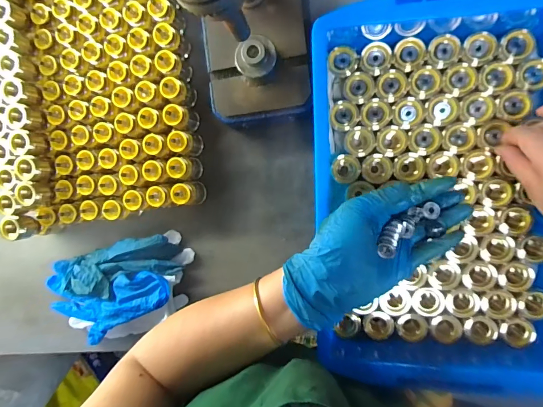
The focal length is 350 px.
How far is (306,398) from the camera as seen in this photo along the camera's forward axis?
233 mm

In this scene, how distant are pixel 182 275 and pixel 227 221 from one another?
0.312 ft

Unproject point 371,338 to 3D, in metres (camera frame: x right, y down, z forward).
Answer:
(0.107, 0.146, 0.384)

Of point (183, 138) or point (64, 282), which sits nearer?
point (183, 138)

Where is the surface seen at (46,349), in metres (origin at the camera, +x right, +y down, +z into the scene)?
(-0.327, 0.211, 0.499)

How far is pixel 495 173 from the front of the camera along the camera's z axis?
0.357 metres

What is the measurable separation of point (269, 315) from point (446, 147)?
24.6 cm

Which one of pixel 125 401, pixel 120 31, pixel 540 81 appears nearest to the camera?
pixel 125 401

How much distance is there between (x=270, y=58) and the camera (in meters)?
0.369

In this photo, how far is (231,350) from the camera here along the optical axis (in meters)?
0.317

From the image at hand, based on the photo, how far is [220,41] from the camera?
395 millimetres

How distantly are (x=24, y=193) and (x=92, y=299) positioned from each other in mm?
166

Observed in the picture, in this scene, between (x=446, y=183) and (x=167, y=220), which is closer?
(x=446, y=183)

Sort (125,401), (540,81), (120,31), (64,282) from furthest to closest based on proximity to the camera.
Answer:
1. (64,282)
2. (120,31)
3. (540,81)
4. (125,401)

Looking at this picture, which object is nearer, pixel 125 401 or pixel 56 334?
pixel 125 401

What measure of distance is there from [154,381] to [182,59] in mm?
373

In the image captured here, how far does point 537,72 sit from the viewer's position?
1.126 feet

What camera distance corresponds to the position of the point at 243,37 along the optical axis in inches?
11.90

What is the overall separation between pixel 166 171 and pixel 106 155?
0.079 m

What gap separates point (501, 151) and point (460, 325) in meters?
0.178

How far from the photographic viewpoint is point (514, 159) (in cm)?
31.4

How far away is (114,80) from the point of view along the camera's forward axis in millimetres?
430

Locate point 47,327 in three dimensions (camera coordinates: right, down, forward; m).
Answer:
(-0.329, 0.182, 0.505)
